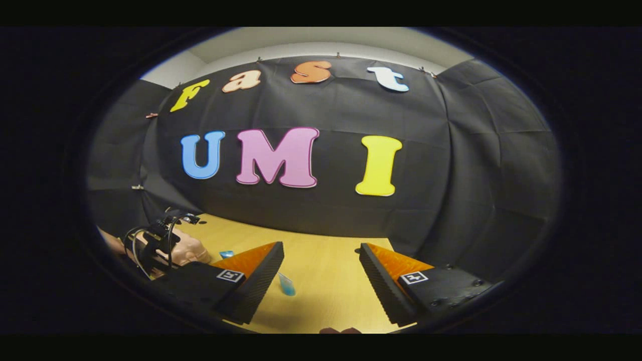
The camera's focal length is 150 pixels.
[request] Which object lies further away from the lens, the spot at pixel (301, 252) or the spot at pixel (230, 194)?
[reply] The spot at pixel (230, 194)
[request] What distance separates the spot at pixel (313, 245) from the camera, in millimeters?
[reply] About 619mm
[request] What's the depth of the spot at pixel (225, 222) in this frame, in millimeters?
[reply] About 767mm
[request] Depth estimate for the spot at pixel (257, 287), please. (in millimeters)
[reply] About 70mm
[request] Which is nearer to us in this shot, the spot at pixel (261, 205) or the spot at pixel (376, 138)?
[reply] The spot at pixel (376, 138)
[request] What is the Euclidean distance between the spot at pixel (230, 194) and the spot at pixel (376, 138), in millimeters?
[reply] About 726mm
